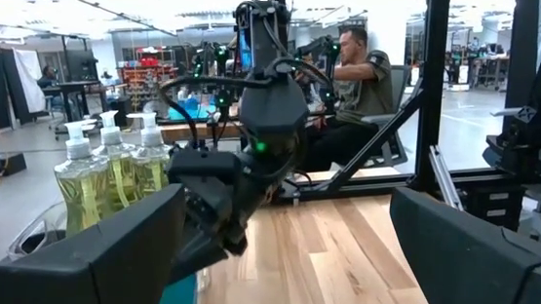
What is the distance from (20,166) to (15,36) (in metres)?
2.256

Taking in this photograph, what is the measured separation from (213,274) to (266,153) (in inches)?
10.54

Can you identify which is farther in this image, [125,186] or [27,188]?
[27,188]

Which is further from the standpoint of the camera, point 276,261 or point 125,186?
point 276,261

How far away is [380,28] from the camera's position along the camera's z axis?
4674mm

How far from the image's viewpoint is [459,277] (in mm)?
76

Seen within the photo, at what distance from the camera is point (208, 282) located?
473 mm

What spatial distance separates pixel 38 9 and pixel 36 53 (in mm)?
696

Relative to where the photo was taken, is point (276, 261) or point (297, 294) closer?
point (297, 294)

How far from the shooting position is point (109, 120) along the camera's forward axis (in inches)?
17.56

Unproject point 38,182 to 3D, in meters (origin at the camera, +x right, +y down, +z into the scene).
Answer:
(-2.519, 0.334, 3.357)

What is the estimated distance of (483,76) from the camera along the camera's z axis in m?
5.053

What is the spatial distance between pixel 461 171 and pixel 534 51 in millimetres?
2008

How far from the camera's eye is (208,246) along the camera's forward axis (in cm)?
29.7

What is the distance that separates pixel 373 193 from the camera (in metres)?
0.738

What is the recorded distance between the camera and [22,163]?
3.792 m

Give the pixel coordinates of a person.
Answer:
(353,67)

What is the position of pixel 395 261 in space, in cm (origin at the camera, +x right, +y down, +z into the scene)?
(19.5, 17.1, 49.6)
